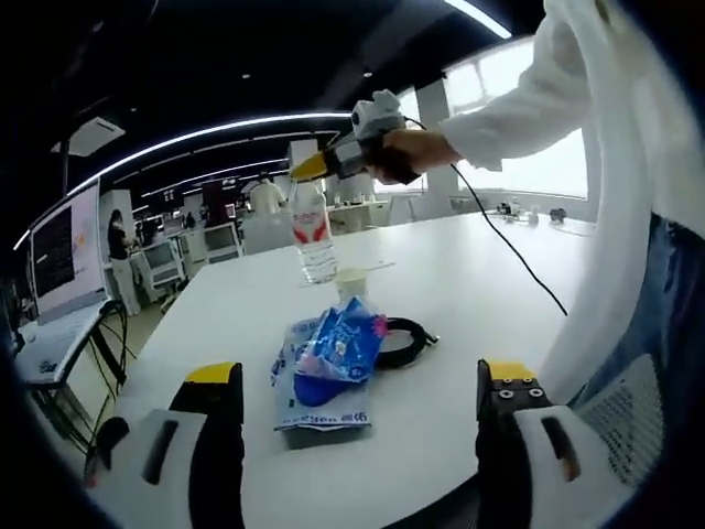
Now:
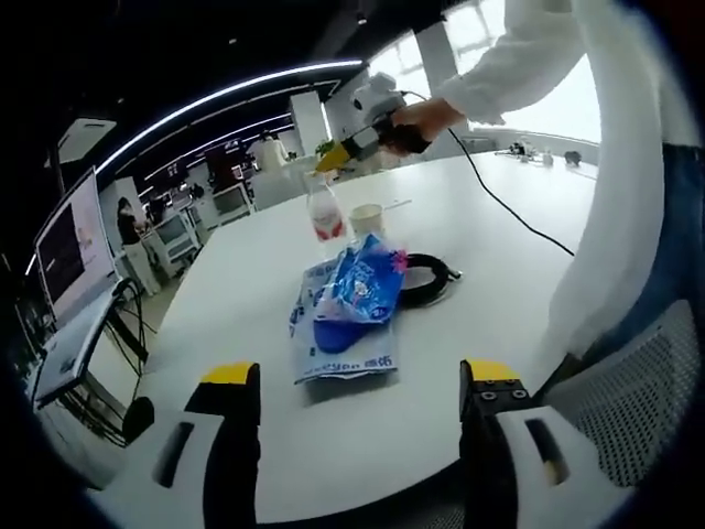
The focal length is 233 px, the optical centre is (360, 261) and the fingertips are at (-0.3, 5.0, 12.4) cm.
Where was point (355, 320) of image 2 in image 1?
[334, 378]
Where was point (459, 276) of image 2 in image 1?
[437, 340]
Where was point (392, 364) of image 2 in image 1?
[367, 420]
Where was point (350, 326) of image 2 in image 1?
[329, 383]
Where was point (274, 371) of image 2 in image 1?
[255, 416]
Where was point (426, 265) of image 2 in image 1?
[406, 328]
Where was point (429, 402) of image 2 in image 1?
[400, 456]
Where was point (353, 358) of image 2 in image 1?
[330, 412]
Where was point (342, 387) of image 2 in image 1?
[318, 438]
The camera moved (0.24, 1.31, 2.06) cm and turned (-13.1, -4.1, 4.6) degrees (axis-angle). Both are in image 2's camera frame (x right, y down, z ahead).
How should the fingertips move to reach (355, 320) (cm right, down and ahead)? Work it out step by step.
In image 1: (334, 378)
Lens distortion: small
With the camera's turn undone = (334, 378) rotated by (13.1, 4.1, -4.6) degrees = (359, 318)
Shift in x = 359 - 355 = 4 px, too small to triangulate
Estimated depth ~ 26.1 cm
Right of the camera ~ -0.5 cm
Down from the camera ~ 6.8 cm
From the fingertips = (right, down, depth) - fingertips = (-0.5, 6.8, 26.1) - (-0.3, 5.0, 12.4) = (-0.2, 1.8, 13.7) cm
If I closed now, would that point be between the fingertips? no
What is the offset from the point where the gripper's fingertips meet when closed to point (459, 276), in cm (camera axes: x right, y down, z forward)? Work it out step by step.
In image 1: (437, 340)
Lens distortion: small
With the camera's turn undone = (437, 340) rotated by (13.1, 4.1, -4.6) degrees = (456, 278)
Shift in x = 456 - 459 = -3 px, too small to triangulate
Estimated depth ~ 31.0 cm
Right of the camera ~ 14.2 cm
Down from the camera ~ 2.0 cm
From the fingertips = (right, down, depth) - fingertips = (14.2, 2.0, 31.0) - (-0.3, 5.0, 12.4) = (14.5, -3.0, 18.6) cm
If I closed now, would that point be between the fingertips? no
